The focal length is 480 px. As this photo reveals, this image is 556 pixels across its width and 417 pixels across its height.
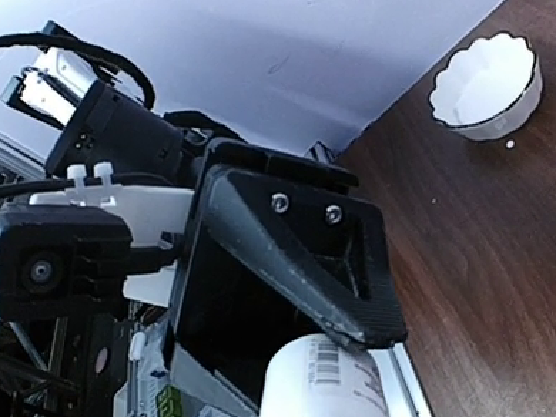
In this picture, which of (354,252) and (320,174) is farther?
(320,174)

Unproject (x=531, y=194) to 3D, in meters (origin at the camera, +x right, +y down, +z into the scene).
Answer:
(0.241, -0.016, 0.419)

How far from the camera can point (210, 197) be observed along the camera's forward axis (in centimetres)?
16.4

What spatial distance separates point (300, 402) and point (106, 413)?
3126 mm

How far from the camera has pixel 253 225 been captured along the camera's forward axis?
0.147 metres

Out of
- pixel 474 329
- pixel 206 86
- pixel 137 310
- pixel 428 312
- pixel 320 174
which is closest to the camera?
pixel 320 174

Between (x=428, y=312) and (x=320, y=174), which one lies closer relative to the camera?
(x=320, y=174)

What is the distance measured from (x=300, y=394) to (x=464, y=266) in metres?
0.387

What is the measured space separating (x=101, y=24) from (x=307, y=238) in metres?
0.568

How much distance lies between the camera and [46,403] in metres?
3.062

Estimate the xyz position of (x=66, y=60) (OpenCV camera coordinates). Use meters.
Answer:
(-0.196, -0.136, 0.403)

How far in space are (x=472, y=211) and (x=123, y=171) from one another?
362mm

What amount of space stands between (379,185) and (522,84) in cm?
21.9

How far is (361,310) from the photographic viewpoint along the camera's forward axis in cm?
12.2

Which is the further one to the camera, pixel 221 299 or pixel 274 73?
pixel 274 73

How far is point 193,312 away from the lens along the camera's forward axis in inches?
6.95

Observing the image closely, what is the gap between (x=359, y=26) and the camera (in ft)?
2.148

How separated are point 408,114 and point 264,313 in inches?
19.85

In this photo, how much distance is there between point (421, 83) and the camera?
2.095 feet

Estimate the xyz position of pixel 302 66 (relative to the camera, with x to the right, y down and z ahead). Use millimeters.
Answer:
(34, -207, 682)

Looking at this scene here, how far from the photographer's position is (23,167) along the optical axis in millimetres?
680

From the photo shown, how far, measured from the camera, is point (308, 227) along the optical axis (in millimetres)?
168

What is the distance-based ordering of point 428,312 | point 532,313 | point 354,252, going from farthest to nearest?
point 428,312
point 532,313
point 354,252
